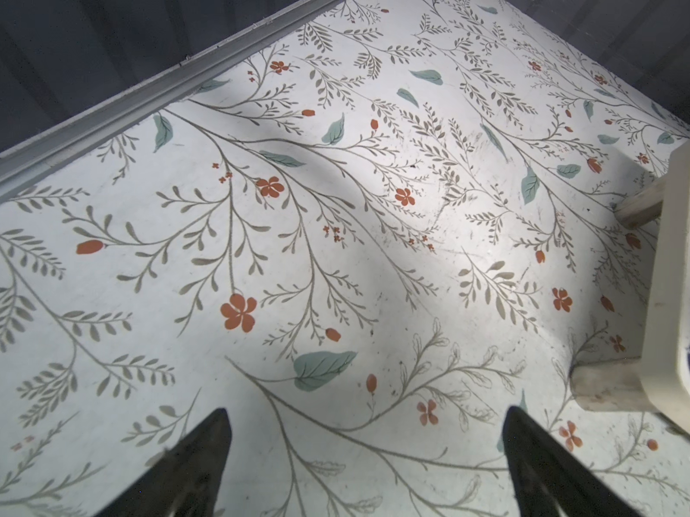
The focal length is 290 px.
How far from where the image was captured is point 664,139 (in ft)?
0.97

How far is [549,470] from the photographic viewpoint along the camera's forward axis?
0.07m

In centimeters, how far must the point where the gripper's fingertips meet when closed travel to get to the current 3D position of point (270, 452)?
6.4

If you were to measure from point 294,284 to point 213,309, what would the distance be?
0.04m

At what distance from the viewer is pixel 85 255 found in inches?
6.07

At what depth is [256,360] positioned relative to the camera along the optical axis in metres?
0.15

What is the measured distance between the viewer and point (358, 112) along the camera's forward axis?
227 millimetres

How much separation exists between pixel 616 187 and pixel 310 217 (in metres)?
0.28

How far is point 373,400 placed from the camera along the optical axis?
14.8cm

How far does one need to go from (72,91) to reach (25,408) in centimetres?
21.3

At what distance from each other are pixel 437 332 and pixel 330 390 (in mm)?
68

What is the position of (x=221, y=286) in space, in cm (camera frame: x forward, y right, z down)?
(15.8, -6.4, 1.4)

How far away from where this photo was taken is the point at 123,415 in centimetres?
13.1

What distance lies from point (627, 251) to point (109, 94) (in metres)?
0.44

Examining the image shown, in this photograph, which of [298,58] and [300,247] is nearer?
[300,247]

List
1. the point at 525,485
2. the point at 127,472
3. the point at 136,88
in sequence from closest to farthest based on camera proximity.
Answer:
1. the point at 525,485
2. the point at 127,472
3. the point at 136,88

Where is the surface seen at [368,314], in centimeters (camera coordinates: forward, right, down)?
(16.5, 1.4, 3.0)

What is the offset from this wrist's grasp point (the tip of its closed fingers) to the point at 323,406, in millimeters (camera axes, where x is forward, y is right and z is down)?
(50, -16, 17)

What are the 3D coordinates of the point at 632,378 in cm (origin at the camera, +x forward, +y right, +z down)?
(13.2, 14.2, 5.5)

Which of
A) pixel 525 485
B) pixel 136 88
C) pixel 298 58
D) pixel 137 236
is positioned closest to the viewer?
pixel 525 485

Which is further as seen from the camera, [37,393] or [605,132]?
[605,132]

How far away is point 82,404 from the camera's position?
0.13 m

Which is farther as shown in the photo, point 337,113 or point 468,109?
point 468,109

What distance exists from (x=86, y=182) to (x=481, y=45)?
0.36m

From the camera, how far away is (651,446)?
160 millimetres

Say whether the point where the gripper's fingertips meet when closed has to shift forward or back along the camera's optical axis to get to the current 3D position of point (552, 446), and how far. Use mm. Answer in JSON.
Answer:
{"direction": "back", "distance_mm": 23}

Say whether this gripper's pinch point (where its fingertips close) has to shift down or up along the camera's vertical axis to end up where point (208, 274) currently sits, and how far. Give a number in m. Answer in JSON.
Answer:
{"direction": "up", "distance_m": 0.043}
